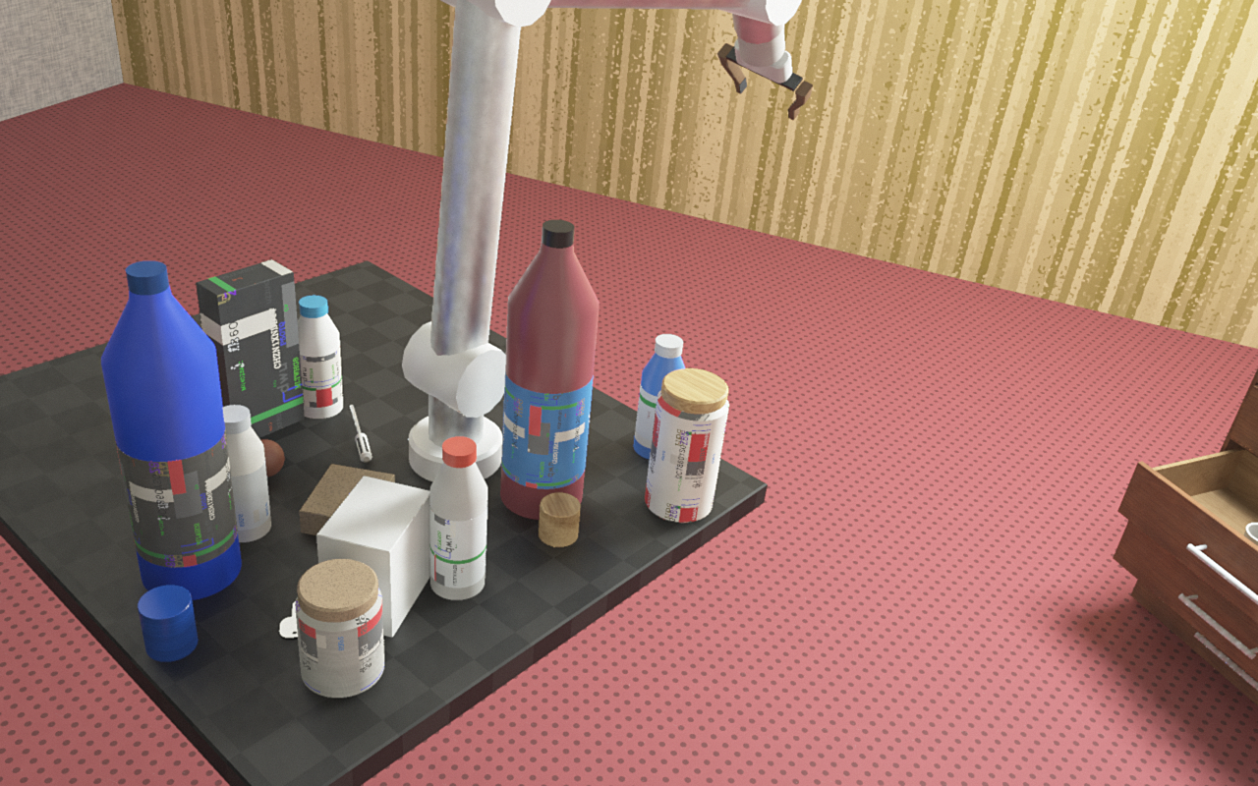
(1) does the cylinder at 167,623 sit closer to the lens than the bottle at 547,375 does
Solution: yes
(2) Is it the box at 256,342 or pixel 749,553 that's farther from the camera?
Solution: pixel 749,553
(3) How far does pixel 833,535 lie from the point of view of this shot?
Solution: 243.8 centimeters
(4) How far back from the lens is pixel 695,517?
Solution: 114.6 centimeters
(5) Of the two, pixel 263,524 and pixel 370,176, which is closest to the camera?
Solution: pixel 263,524
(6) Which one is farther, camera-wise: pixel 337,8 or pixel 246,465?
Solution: pixel 337,8
